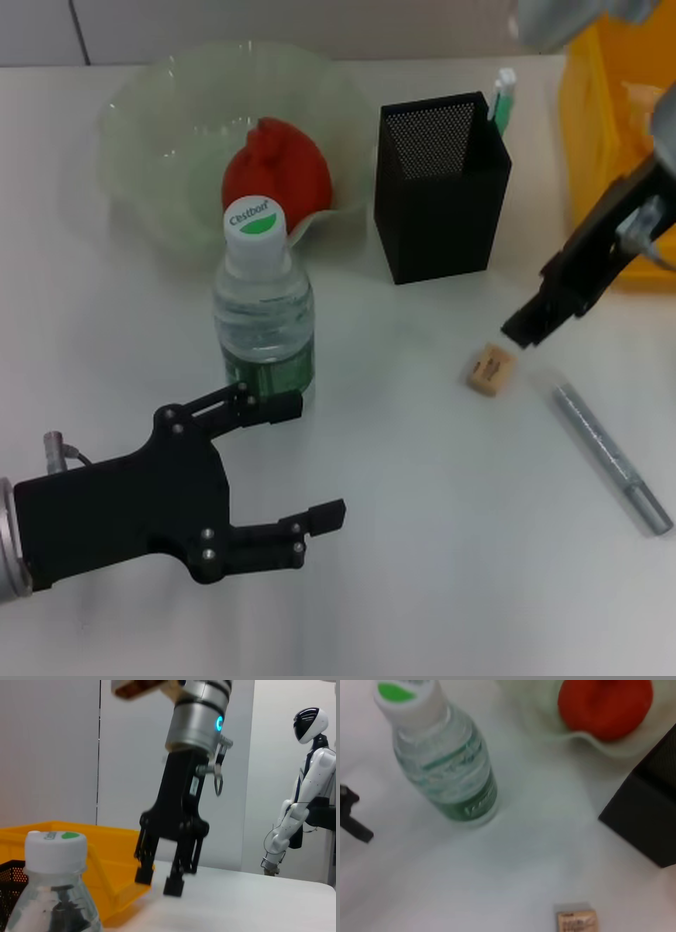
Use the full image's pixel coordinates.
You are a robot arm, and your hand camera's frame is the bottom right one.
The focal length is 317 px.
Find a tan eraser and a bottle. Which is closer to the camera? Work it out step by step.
Tan eraser: pixel (577, 920), depth ≈ 26.7 cm
Bottle: pixel (444, 769), depth ≈ 19.6 cm
Depths: 19.6 < 26.7
Closer: bottle
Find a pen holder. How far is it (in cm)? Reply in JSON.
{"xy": [650, 812], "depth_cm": 22.1}
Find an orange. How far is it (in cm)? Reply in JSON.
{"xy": [606, 706], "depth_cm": 29.2}
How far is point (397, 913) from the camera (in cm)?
28.7
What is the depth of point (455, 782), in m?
0.210
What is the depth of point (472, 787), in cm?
22.7
